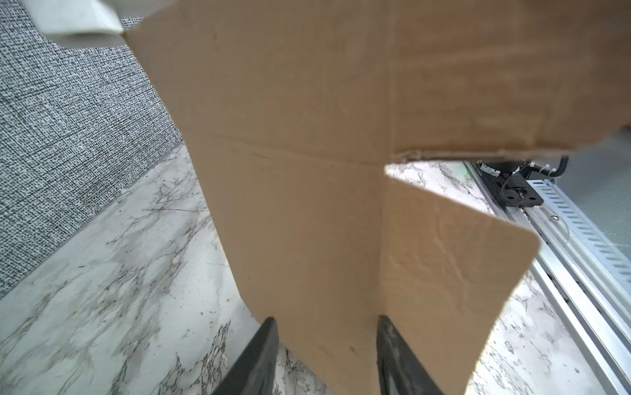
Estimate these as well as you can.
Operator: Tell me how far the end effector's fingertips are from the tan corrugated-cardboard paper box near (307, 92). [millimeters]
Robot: About 87 mm
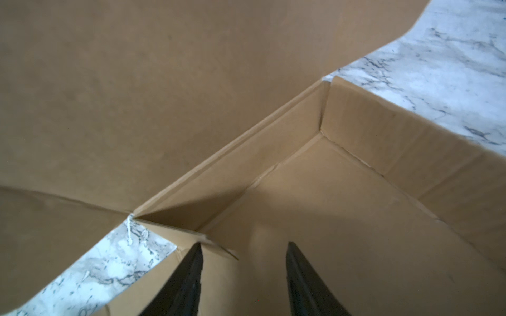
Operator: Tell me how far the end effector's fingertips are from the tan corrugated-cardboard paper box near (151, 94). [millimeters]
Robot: About 84 mm
